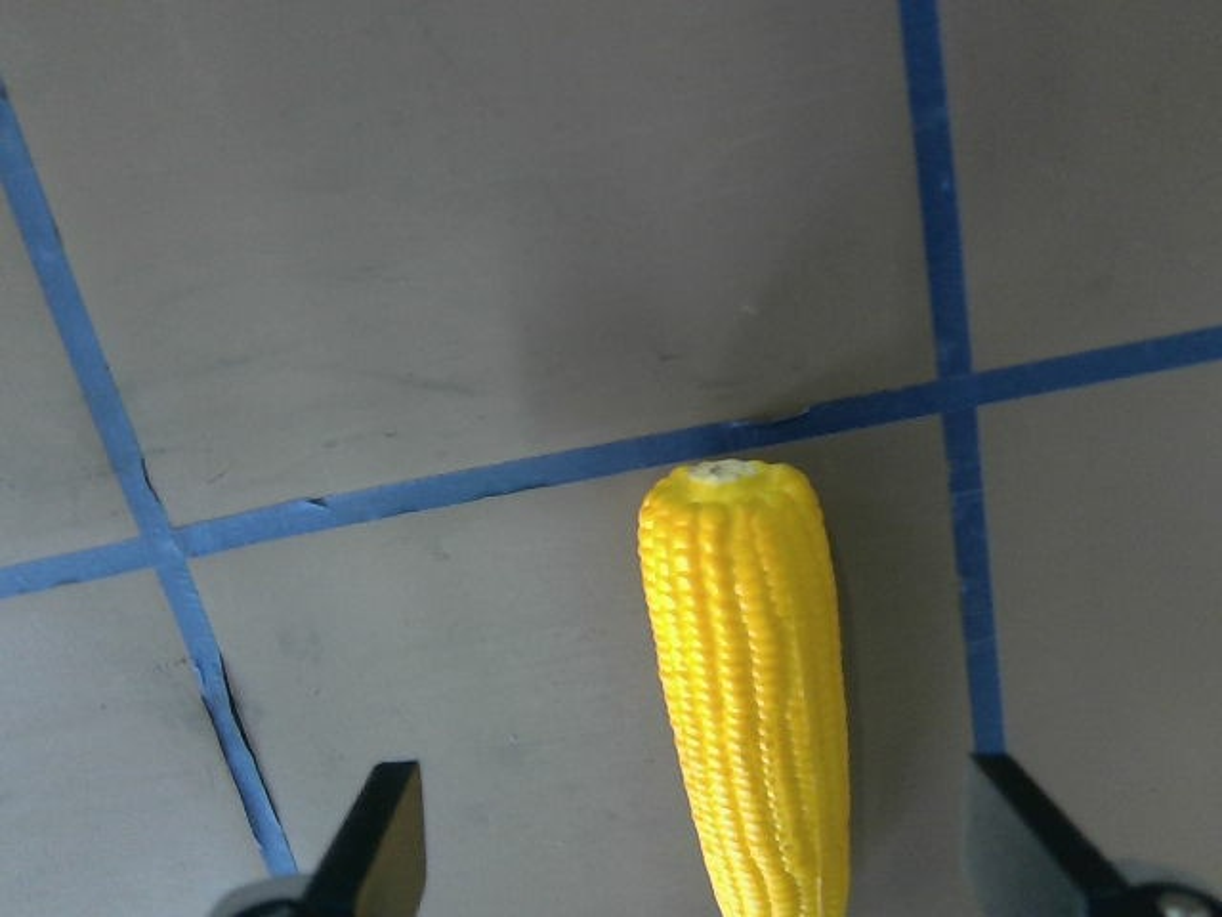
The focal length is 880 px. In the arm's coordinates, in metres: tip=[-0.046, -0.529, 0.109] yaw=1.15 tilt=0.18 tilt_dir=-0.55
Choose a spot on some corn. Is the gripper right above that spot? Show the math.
Corn: at (736, 558)
Where the gripper would land: (670, 607)
Offset right in the picture ≈ 0.016 m
Offset up in the picture ≈ 0.015 m
Picture right, in the arm's axes = (cos(yaw), sin(yaw)) = (cos(1.15), sin(1.15)) = (0.408, 0.913)
Picture up, in the arm's axes = (-sin(yaw), cos(yaw)) = (-0.913, 0.408)
Move = offset right * picture right + offset up * picture up = 0.016 * (0.408, 0.913) + 0.015 * (-0.913, 0.408) = (-0.007, 0.021) m
New position = tip + move = (-0.046, -0.529) + (-0.007, 0.021) = (-0.053, -0.508) m
Distance to move = sqrt((-0.007)^2 + 0.021^2) = 0.022 m
Lined up (within 0.02 m)? 0.022 >= 0.02, so no
